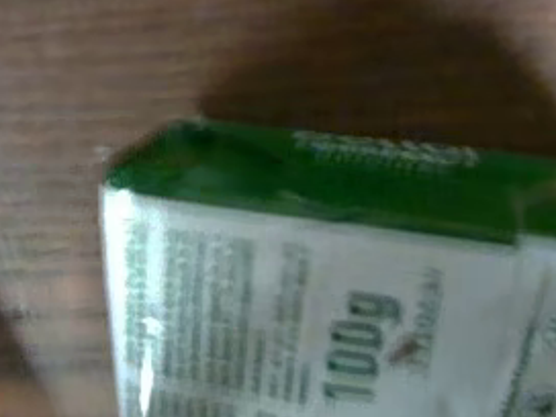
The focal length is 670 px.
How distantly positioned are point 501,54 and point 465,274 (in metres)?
0.03

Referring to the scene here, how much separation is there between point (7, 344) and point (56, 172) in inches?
1.21

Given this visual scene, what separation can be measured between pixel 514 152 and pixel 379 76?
0.76 inches

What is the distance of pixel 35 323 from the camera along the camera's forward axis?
100 millimetres

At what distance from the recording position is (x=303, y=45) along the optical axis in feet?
0.27

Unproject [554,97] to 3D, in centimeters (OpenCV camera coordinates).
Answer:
(3.3, -1.3, 7.9)

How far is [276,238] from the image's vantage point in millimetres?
57

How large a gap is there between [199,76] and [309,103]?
0.046 feet

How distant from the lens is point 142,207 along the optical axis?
58 millimetres

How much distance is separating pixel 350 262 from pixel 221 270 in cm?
1.1

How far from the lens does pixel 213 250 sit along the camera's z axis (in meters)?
0.06

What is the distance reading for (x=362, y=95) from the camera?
0.269 ft

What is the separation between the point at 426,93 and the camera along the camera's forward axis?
0.08m

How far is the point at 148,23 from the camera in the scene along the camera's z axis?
8.2cm

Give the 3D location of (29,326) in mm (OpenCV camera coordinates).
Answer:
(-38, 18, 100)

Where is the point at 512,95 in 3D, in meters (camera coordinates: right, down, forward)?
(0.028, -0.013, 0.080)

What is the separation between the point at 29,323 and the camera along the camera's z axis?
0.10 m
